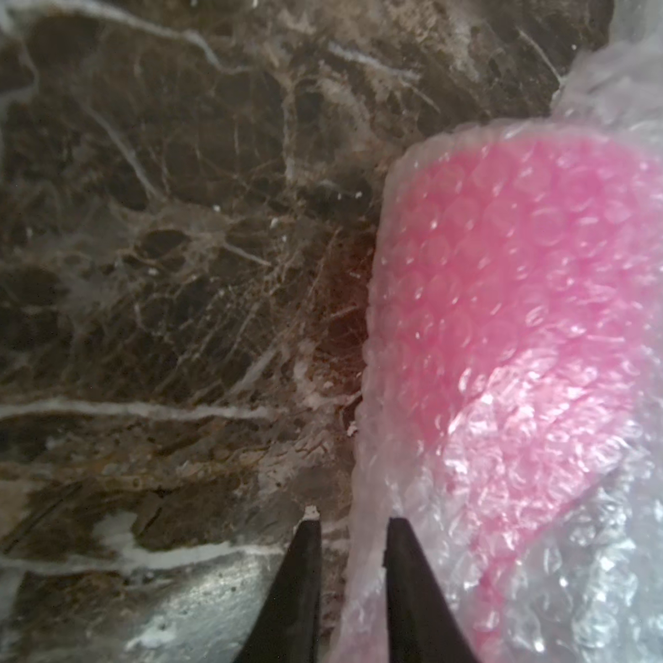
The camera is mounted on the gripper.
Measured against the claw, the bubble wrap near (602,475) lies right.
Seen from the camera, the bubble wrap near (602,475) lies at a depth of 0.11 metres.
